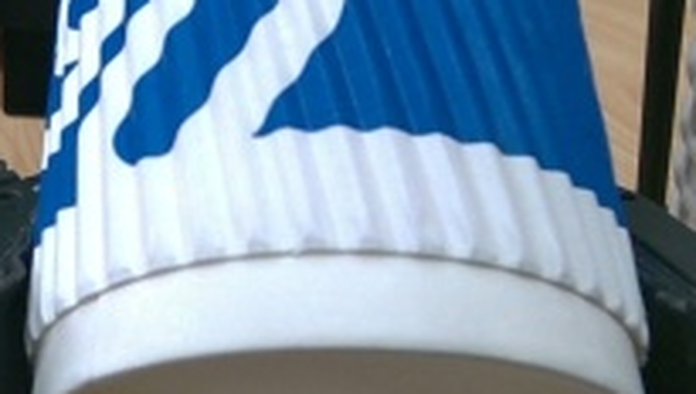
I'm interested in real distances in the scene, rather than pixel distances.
the spot at pixel x=331, y=52 ↔ the spot at pixel x=185, y=79 distance	0.5 inches
the spot at pixel x=93, y=56 camera distance	2.6 inches
sensor-to-spot at pixel x=120, y=110 distance	2.4 inches
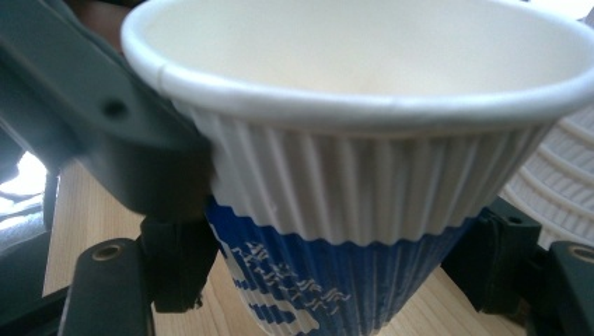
the spot at pixel x=150, y=258 ↔ the spot at pixel x=329, y=300 distance	1.5 inches
the spot at pixel x=142, y=254 camera distance	2.4 inches
sensor-to-spot at pixel x=591, y=143 distance	4.5 inches
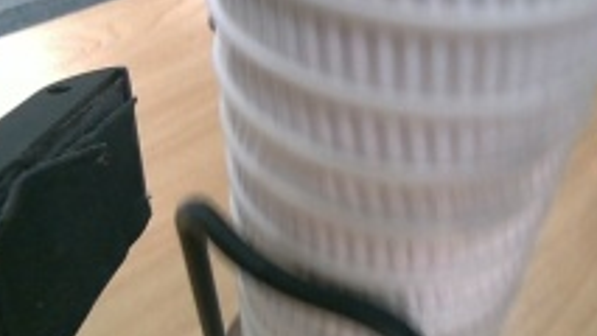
the spot at pixel x=427, y=4 ↔ the spot at pixel x=410, y=133 distance	0.9 inches
the spot at pixel x=32, y=284 camera distance	2.9 inches
sensor-to-spot at pixel x=410, y=133 distance	3.8 inches
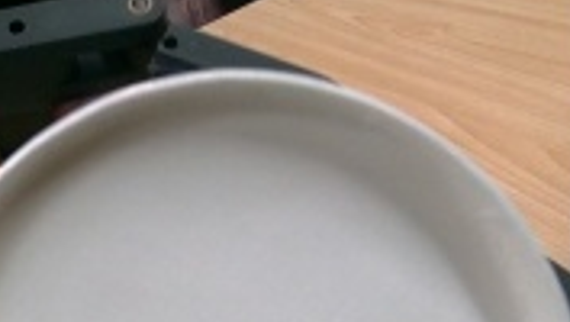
the spot at pixel x=391, y=291 ↔ the spot at pixel x=375, y=72 distance	14.2 inches
the spot at pixel x=391, y=291 camera distance	2.7 inches
sensor-to-spot at pixel x=217, y=204 distance	2.7 inches
